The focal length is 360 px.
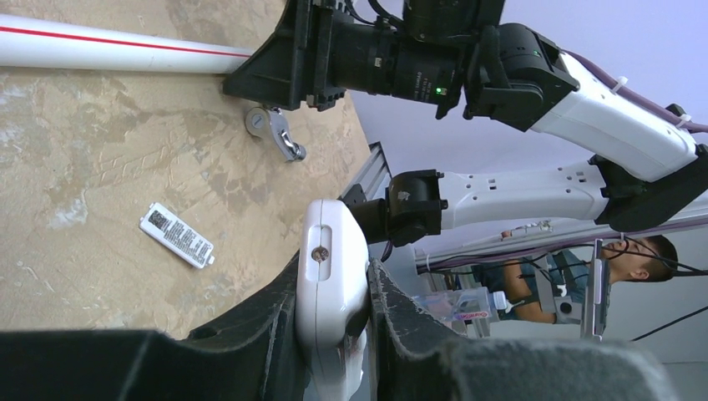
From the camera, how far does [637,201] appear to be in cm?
39.8

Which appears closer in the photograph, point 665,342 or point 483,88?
point 483,88

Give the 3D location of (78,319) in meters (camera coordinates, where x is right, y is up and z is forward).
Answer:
(-0.155, -0.064, 0.195)

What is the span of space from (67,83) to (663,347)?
3418 mm

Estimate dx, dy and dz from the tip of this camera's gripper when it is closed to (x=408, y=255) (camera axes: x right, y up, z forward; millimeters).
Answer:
(118, -91, 655)

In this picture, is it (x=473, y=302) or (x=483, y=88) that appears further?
(x=473, y=302)

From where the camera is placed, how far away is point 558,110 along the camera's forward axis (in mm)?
312

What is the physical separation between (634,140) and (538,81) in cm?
14.1

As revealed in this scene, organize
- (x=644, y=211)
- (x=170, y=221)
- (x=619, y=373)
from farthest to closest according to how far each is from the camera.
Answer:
(x=644, y=211)
(x=170, y=221)
(x=619, y=373)

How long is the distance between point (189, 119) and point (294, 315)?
262mm

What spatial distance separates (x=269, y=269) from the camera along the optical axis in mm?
355

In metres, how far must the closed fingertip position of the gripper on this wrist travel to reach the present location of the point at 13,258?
0.166

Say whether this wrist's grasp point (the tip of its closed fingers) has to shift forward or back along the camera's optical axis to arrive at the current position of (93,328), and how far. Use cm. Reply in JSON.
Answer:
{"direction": "forward", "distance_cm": 5.3}

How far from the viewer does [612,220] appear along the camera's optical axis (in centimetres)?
42.4

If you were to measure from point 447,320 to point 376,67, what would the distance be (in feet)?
1.809

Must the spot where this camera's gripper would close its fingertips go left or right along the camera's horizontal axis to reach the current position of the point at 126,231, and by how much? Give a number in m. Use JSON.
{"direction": "left", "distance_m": 0.144}

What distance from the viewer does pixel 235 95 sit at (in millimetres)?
335

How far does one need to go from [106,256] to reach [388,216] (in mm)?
322

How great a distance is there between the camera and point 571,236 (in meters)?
0.717

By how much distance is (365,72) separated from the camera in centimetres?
30.5

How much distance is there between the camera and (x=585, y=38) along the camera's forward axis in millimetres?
603

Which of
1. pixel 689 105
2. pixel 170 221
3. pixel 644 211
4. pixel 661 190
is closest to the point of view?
pixel 170 221

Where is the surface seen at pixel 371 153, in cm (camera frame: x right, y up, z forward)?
(2.3, 10.1, 72.5)

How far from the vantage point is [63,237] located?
198 millimetres

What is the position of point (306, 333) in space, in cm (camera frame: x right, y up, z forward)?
(-1.4, -3.4, 9.4)

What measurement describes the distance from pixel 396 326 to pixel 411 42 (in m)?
0.266

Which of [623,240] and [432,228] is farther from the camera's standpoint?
[623,240]
